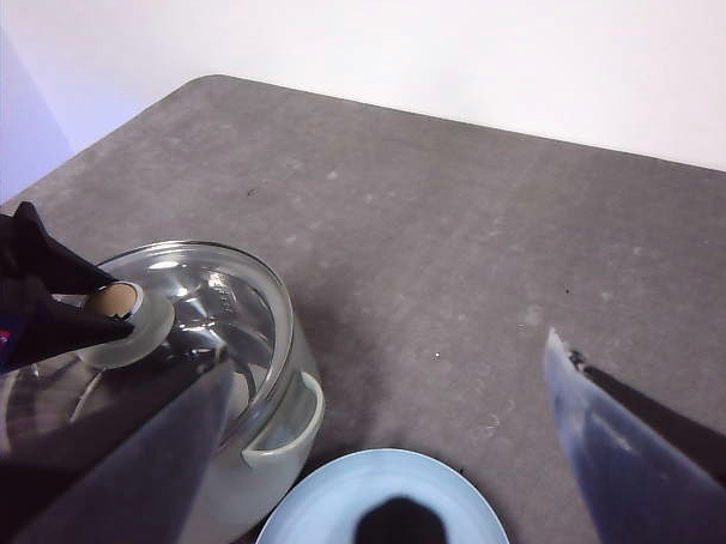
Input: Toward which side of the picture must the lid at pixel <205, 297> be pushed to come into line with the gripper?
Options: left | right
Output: right
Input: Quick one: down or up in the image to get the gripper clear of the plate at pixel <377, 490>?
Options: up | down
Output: up
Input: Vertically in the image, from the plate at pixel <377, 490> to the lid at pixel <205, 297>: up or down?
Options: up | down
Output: up
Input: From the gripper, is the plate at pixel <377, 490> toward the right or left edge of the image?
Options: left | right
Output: left
